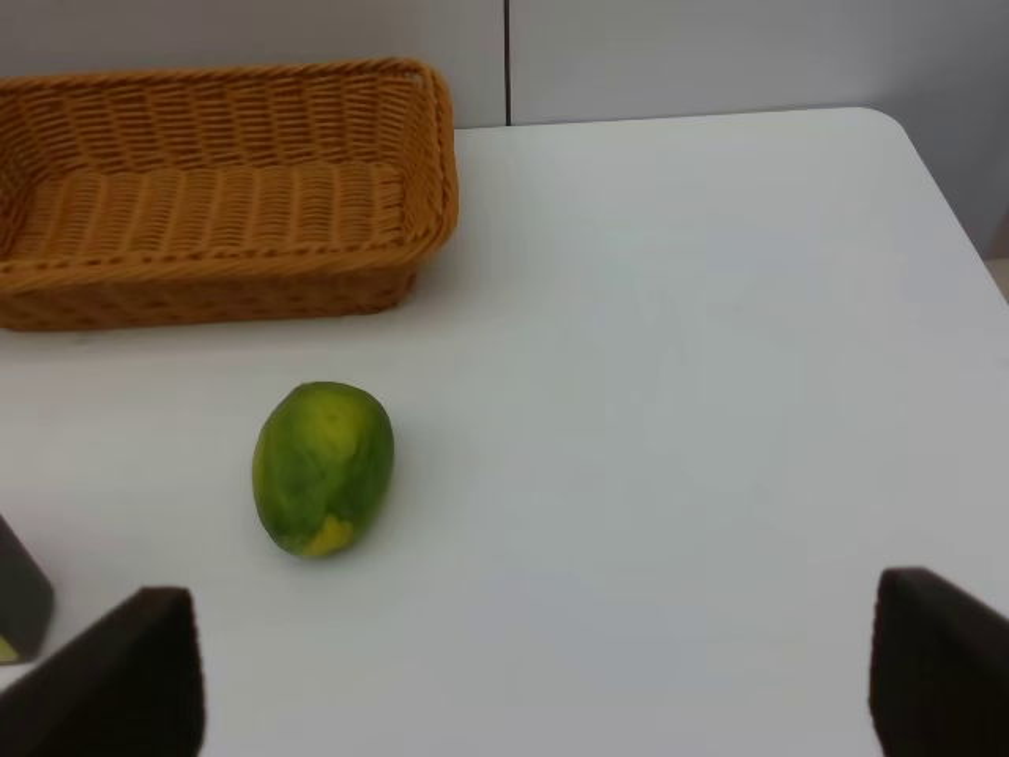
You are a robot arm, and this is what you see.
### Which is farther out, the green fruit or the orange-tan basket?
The orange-tan basket, I'd say.

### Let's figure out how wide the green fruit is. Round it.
6 cm wide.

